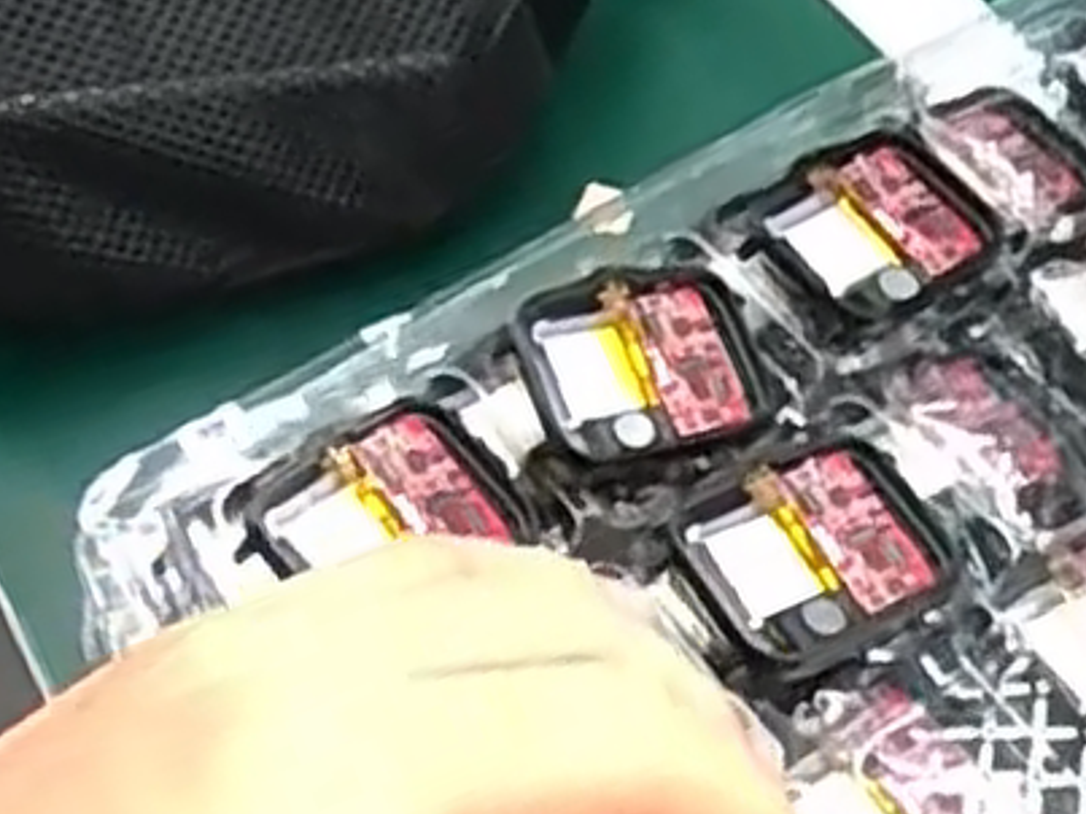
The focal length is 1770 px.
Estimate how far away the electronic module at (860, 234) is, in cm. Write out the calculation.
Edge pixels: (803, 158), (935, 299)
Physical span ≈ 3.8 cm
Span in the image = √((935 − 803)² + (299 − 158)²) = 193 px
Depth = focal length × physical span / span in the image = 1770 × 3.8 / 193 = 34.8 cm
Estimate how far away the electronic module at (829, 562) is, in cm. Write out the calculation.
Edge pixels: (716, 625), (914, 497)
Physical span ≈ 4.0 cm
Span in the image = √((914 − 716)² + (625 − 497)²) = 236 px
Depth = focal length × physical span / span in the image = 1770 × 4.0 / 236 = 30.0 cm
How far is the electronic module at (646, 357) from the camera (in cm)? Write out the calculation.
Edge pixels: (520, 370), (761, 370)
Physical span ≈ 4.4 cm
Span in the image = 761 − 520 = 241 px
Depth = focal length × physical span / span in the image = 1770 × 4.4 / 241 = 32.3 cm
